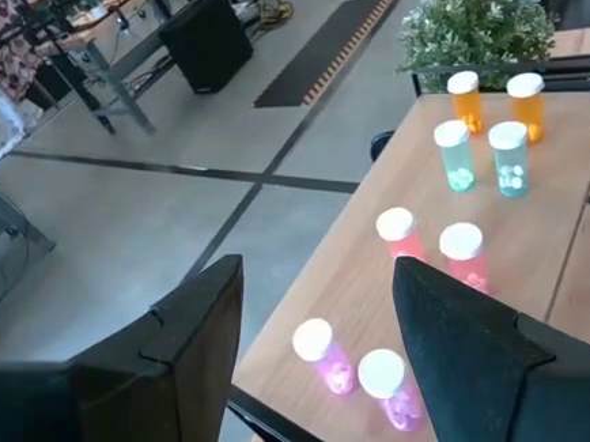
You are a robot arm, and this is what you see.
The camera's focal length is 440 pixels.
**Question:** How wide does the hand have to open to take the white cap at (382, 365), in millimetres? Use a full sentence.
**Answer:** The real-world width of the white cap at (382, 365) is close to 26 mm.

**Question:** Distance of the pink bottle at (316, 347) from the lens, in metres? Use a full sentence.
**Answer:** The range from the camera to the pink bottle at (316, 347) is 0.272 m.

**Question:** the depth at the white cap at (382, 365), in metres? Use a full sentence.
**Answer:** From the viewpoint of this photo, the white cap at (382, 365) is 0.247 m away.

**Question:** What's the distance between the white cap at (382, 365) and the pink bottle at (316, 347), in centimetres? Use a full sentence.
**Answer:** The distance separating the white cap at (382, 365) and the pink bottle at (316, 347) is roughly 4.3 cm.

